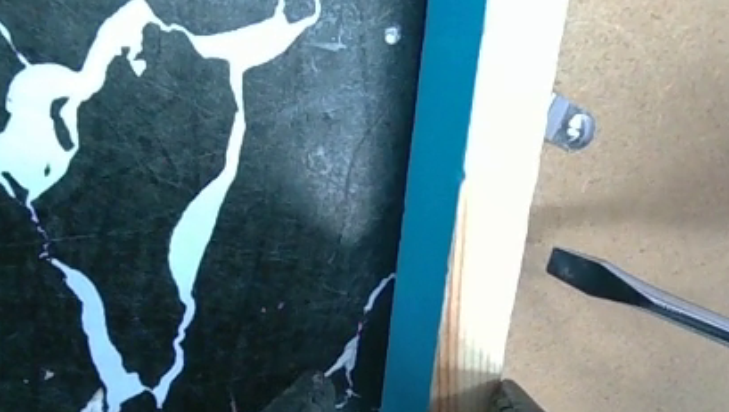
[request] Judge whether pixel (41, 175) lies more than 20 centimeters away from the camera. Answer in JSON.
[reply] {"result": false}
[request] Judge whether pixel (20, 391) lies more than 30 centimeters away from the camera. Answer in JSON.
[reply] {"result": false}
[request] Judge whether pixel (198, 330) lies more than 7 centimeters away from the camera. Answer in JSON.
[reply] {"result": true}
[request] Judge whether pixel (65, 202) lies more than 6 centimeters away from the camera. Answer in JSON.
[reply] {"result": true}
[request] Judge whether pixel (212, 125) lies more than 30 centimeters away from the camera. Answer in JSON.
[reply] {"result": false}
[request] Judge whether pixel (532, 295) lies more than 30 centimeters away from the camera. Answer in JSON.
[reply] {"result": false}
